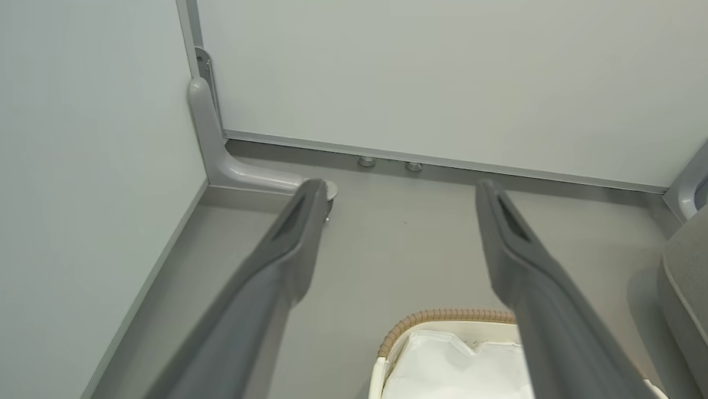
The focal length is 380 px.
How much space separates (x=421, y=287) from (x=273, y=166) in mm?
395

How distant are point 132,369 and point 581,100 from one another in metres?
0.805

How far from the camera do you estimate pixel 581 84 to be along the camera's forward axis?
23.49 inches

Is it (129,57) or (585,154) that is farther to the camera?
(585,154)

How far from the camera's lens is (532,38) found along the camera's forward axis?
55.2 centimetres

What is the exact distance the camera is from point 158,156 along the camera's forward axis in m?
0.479

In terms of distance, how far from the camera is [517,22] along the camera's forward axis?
538mm

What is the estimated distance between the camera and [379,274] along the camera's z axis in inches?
24.89

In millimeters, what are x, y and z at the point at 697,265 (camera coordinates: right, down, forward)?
(487, 97, 477)

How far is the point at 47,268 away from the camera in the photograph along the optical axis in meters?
0.334

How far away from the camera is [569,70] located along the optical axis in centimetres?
58.3

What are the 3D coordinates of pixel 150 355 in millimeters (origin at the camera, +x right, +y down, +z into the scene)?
(-264, 204, 524)

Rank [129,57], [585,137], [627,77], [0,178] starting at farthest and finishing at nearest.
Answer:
[585,137] → [627,77] → [129,57] → [0,178]

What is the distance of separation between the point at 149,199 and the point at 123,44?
0.185 metres

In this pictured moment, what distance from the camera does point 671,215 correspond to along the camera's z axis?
799 mm

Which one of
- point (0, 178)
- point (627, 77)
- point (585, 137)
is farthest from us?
point (585, 137)

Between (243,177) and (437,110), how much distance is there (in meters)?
0.357

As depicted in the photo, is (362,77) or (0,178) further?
(362,77)

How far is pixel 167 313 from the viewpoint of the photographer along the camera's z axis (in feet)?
1.854

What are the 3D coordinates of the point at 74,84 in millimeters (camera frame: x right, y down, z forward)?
(-236, -97, 325)

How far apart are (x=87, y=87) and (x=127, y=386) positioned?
36.8 cm

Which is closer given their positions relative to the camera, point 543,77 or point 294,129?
point 543,77

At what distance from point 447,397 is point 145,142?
1.517 ft
